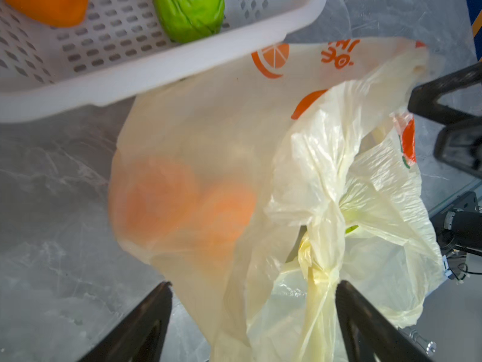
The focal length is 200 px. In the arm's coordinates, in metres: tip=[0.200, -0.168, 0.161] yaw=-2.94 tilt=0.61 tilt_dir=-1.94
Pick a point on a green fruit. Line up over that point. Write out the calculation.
Green fruit: at (190, 19)
Going straight down, the gripper lands at: (206, 230)
Offset right in the picture ~ -0.023 m
Offset up in the picture ~ 0.188 m
Picture right, in the arm's axes = (cos(yaw), sin(yaw)) = (cos(-2.94), sin(-2.94)) = (-0.980, -0.200)
Picture up, in the arm's axes = (-sin(yaw), cos(yaw)) = (0.200, -0.980)
Move = offset right * picture right + offset up * picture up = -0.023 * (-0.980, -0.200) + 0.188 * (0.200, -0.980) = (0.060, -0.180) m
Target = tip + move = (0.200, -0.168) + (0.060, -0.180) = (0.260, -0.348) m
Distance to move = sqrt(0.060**2 + (-0.180)**2) = 0.190 m
Lined up before the move (within 0.02 m)? 0.190 >= 0.02, so no
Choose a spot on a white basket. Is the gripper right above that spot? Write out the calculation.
White basket: at (43, 71)
Going straight down, the gripper lands at: (206, 230)
Offset right in the picture ~ -0.136 m
Offset up in the picture ~ 0.137 m
Picture right, in the arm's axes = (cos(yaw), sin(yaw)) = (cos(-2.94), sin(-2.94)) = (-0.980, -0.200)
Picture up, in the arm's axes = (-sin(yaw), cos(yaw)) = (0.200, -0.980)
Move = offset right * picture right + offset up * picture up = -0.136 * (-0.980, -0.200) + 0.137 * (0.200, -0.980) = (0.161, -0.107) m
Target = tip + move = (0.200, -0.168) + (0.161, -0.107) = (0.361, -0.275) m
Distance to move = sqrt(0.161**2 + (-0.107)**2) = 0.193 m
Lined up (within 0.02 m)? 0.193 >= 0.02, so no
